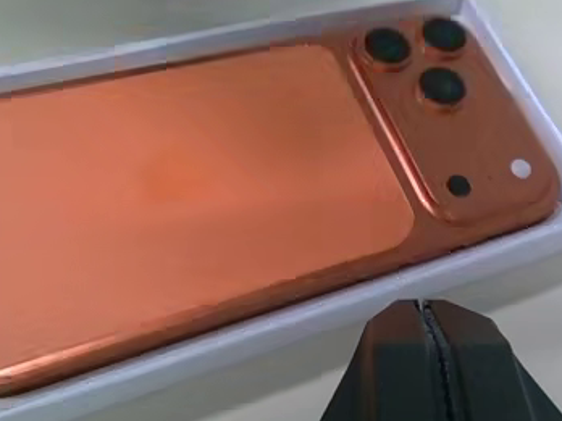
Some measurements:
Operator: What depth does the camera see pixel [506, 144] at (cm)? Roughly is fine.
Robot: Roughly 19 cm
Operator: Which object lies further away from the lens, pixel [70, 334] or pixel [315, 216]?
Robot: Pixel [315, 216]
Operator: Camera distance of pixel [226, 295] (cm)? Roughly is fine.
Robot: Roughly 15 cm
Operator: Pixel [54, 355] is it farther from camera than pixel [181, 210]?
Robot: No
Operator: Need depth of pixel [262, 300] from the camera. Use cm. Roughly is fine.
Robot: Roughly 16 cm
